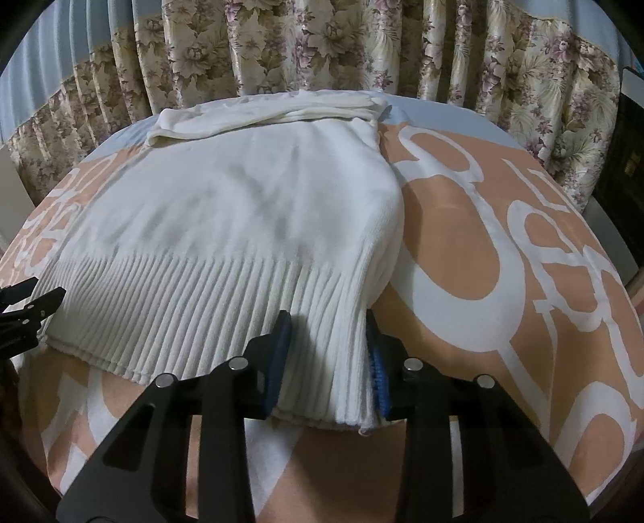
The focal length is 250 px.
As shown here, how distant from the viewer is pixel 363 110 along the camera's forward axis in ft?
1.062

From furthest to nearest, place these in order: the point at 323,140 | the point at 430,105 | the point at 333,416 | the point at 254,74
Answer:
1. the point at 254,74
2. the point at 430,105
3. the point at 323,140
4. the point at 333,416

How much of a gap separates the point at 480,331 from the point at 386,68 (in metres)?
0.690

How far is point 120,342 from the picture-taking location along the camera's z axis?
0.107 metres

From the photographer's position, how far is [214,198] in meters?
0.193

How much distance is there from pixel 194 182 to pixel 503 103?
0.842 metres

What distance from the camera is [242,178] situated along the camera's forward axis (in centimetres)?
21.3

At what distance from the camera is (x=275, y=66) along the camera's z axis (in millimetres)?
623

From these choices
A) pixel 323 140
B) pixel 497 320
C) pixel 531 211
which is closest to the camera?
pixel 497 320

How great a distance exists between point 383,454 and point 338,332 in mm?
61

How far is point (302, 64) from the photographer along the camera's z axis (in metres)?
0.534

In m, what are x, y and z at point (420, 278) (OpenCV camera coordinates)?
(0.060, 0.013, 0.142)

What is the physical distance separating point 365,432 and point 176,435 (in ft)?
0.246

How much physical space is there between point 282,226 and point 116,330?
5.32 inches

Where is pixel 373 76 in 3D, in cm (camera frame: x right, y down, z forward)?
(14.5, -50.9, 55.3)

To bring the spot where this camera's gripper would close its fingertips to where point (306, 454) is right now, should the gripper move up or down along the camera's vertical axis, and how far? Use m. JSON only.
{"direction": "down", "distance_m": 0.046}

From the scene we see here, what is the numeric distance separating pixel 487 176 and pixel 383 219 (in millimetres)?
185

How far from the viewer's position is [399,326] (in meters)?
0.123

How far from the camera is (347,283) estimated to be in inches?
4.89

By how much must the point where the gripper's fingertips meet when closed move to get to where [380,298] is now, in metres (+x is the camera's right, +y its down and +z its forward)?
(0.031, -0.013, 0.006)

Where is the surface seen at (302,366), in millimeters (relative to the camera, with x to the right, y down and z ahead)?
(-9, 49, 104)

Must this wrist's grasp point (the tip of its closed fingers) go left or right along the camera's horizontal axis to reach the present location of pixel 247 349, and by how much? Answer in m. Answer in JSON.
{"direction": "left", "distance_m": 0.029}

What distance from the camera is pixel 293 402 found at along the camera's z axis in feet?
0.308

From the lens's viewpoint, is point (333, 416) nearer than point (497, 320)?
Yes

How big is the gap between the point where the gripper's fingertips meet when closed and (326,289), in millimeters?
20

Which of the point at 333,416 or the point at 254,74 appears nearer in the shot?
the point at 333,416

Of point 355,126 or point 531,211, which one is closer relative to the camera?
point 531,211
